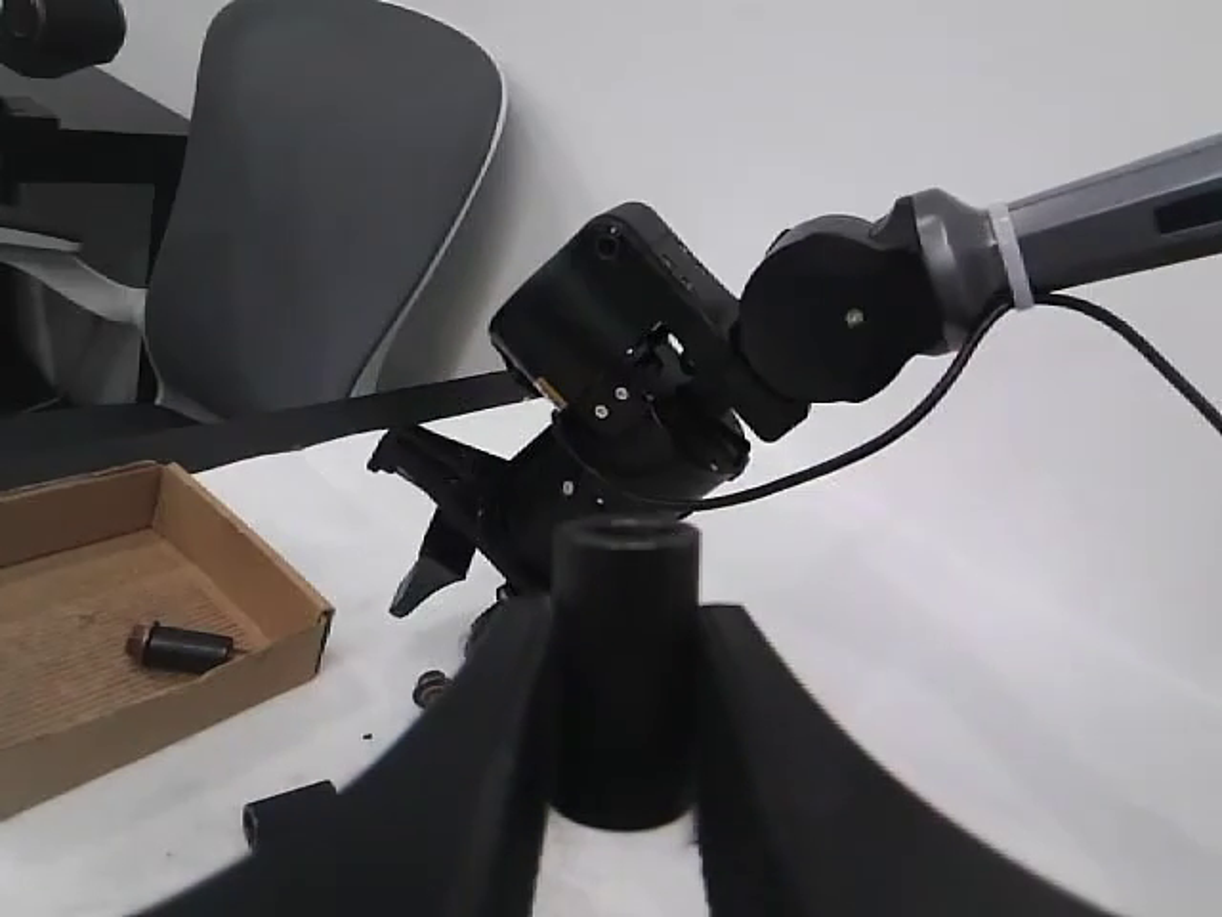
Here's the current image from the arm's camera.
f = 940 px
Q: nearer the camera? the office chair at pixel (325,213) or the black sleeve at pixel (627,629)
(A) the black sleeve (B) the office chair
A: (A)
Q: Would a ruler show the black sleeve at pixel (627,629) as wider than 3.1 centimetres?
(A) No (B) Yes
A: (A)
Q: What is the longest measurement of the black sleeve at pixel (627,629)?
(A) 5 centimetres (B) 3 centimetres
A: (B)
